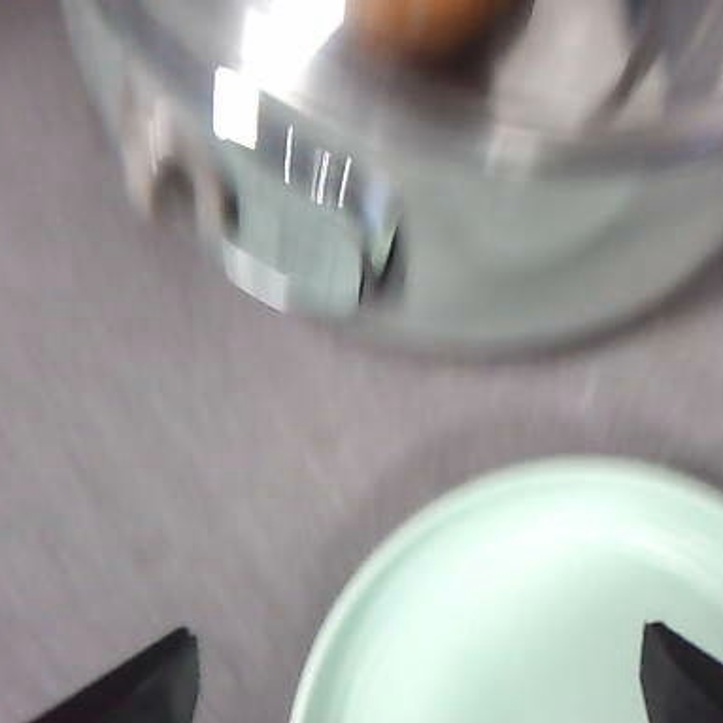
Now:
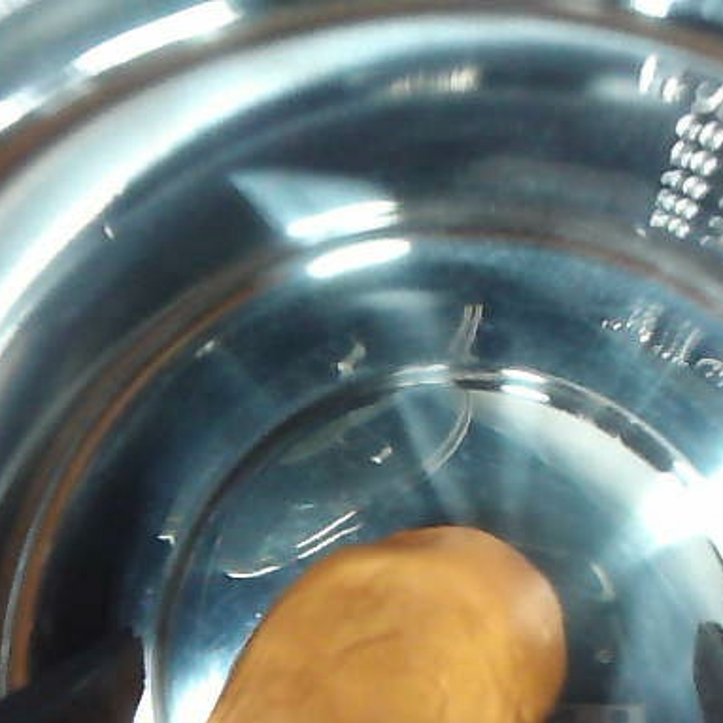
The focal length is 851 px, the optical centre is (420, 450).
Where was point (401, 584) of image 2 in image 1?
out of view
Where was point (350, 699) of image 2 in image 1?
out of view
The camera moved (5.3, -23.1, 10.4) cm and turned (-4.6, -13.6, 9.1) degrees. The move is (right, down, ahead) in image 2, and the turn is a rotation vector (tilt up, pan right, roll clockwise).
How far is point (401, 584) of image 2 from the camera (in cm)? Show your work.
Match in image 1: out of view, so can't triangulate
Depth ≈ 12.6 cm
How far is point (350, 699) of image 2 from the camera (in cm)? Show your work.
Match in image 1: out of view, so can't triangulate
Depth ≈ 12.0 cm
